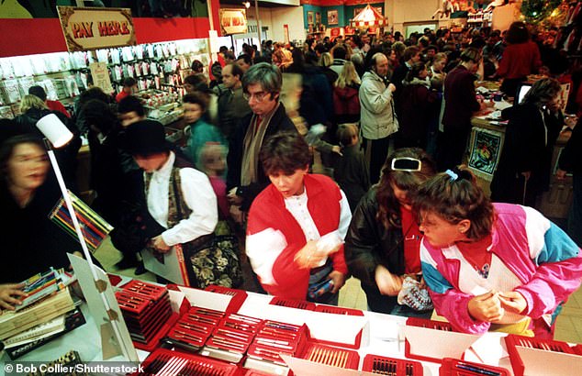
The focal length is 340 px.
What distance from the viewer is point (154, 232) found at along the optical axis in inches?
92.2

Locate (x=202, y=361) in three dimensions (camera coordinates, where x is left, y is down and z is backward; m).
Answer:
(0.35, 0.69, -1.35)

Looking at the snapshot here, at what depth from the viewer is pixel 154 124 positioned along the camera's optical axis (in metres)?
2.24

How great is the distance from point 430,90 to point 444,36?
6.20 metres

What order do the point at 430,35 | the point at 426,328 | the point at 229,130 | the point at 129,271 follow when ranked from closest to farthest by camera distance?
1. the point at 426,328
2. the point at 229,130
3. the point at 129,271
4. the point at 430,35

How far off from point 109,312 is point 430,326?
1275 millimetres

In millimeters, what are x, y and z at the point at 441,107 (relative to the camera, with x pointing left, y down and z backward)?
(-2105, -1127, -4801)

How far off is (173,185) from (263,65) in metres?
0.98

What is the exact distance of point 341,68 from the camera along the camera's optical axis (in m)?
4.94

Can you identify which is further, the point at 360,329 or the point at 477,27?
the point at 477,27

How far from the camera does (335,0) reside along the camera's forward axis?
1848cm

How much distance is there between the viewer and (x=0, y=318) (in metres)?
1.63

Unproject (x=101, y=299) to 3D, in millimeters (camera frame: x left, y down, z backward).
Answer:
(692, 407, -1250)

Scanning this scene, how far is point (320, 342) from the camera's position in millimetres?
1463

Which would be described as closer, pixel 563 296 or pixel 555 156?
pixel 563 296

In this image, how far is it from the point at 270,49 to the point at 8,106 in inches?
210

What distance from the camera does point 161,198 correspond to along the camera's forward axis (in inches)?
87.4

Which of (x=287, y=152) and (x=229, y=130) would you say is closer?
(x=287, y=152)

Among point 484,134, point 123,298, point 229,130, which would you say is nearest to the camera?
point 123,298

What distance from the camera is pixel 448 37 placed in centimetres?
984

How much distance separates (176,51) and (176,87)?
77 centimetres

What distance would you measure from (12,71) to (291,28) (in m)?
13.7

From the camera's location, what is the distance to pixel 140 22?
4961mm
